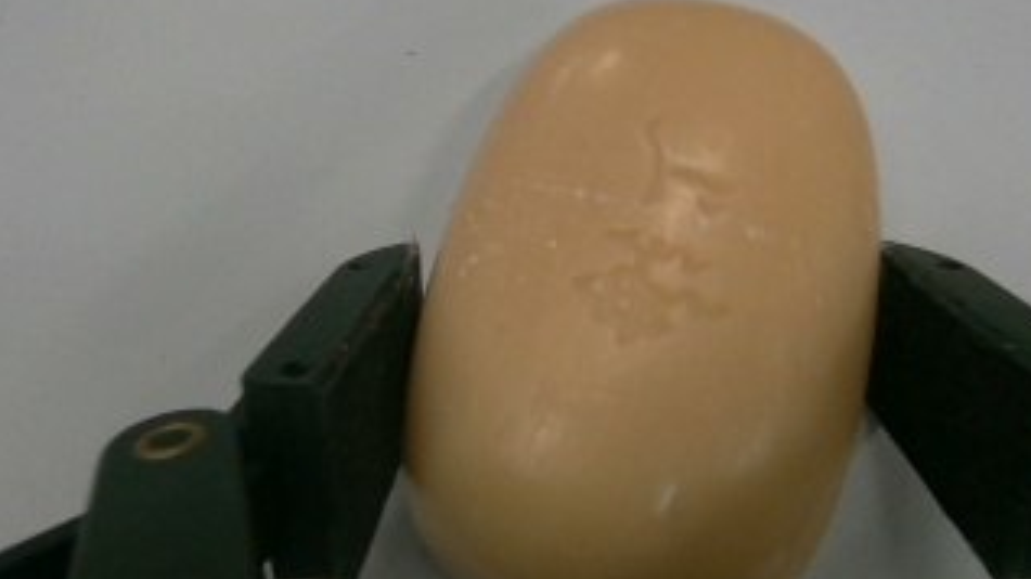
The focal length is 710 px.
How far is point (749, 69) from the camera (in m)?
0.087
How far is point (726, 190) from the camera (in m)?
0.079
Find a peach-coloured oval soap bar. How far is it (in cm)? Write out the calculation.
Pixel: (648, 320)
Opposite edges: (430, 285), (866, 358)
Span in the image = √((866 − 430)² + (358 − 285)²) = 442 px
Real span ≈ 5.1 cm
Depth = focal length × real span ÷ span in the image = 710 × 5.1 ÷ 442 = 8.2 cm
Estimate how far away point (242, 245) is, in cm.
11.5
